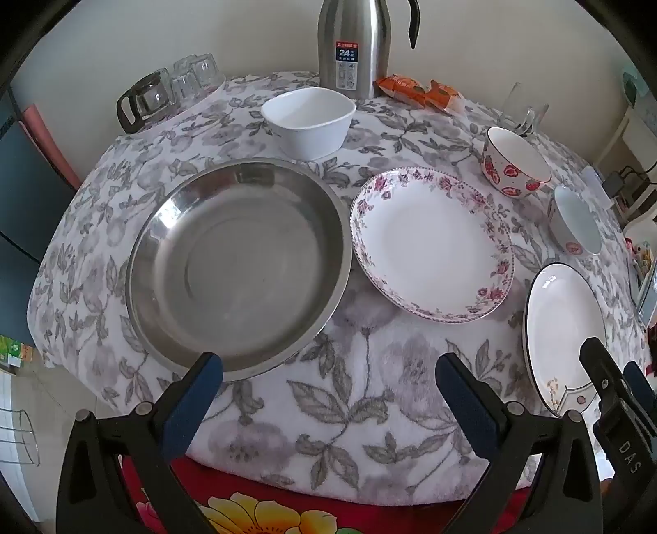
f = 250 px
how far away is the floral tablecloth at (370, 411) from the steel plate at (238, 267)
approx. 0.181 m
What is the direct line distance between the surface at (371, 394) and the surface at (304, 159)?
approx. 0.278 m
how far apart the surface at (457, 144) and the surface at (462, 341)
approx. 0.304 m
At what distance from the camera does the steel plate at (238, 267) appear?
approx. 0.241 m
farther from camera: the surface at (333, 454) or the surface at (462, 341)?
the surface at (462, 341)
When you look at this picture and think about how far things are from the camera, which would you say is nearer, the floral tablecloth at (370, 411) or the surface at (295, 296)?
the floral tablecloth at (370, 411)
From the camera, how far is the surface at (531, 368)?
approx. 0.167 m
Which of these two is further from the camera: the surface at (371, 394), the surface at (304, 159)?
the surface at (304, 159)
